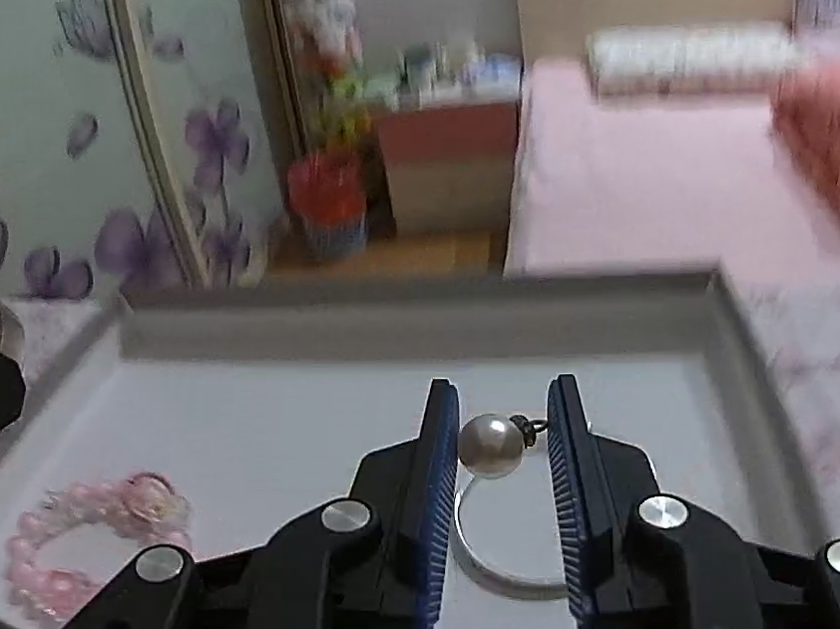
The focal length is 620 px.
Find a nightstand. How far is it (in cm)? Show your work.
Pixel: (446, 155)
Endpoints: (446, 102), (452, 230)
Apparent size = √((452 - 446)² + (230 - 102)²) = 128 px
Actual size ≈ 42.6 cm
Distance from the camera = focal length · actual size / apparent size = 620 · 42.6 / 128 = 206.3 cm
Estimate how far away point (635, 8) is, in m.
1.934
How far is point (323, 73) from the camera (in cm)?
200.4
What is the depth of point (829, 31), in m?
1.769
